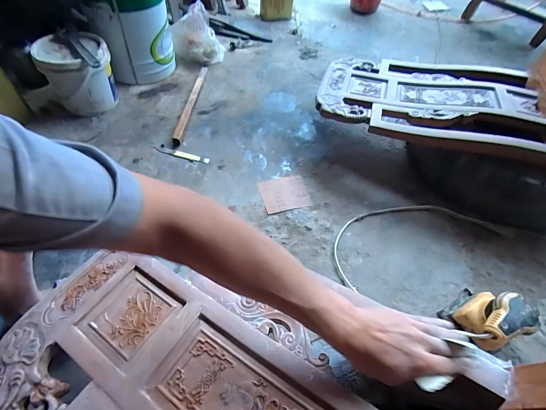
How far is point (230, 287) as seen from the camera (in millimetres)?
307

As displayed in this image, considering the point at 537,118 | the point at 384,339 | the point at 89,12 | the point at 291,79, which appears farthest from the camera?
the point at 291,79

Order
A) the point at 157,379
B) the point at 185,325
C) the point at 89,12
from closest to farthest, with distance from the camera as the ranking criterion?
1. the point at 157,379
2. the point at 185,325
3. the point at 89,12

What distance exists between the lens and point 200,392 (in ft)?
1.160

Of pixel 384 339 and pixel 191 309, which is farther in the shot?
pixel 191 309

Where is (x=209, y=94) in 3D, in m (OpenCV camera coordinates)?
(-0.238, -0.409, 1.049)

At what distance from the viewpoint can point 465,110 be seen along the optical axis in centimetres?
78.1

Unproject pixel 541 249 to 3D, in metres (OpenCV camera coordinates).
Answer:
(0.670, 0.113, 0.752)

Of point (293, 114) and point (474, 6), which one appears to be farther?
point (474, 6)

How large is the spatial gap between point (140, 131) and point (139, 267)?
593 millimetres

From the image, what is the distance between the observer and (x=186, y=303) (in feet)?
1.407

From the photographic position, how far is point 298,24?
145.8 cm

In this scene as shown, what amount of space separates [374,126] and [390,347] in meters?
0.594

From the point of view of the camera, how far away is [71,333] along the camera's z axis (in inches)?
15.41

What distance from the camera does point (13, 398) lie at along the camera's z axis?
0.338 meters

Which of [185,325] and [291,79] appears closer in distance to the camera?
[185,325]

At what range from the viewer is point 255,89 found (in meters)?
1.105

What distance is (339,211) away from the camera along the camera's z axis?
791 millimetres

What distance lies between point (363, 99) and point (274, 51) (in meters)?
0.624

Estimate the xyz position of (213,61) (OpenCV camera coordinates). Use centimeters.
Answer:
(-25.0, -58.7, 116.2)

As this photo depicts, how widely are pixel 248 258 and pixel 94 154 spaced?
162 mm

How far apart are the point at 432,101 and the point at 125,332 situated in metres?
0.927

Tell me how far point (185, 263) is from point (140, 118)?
2.679ft
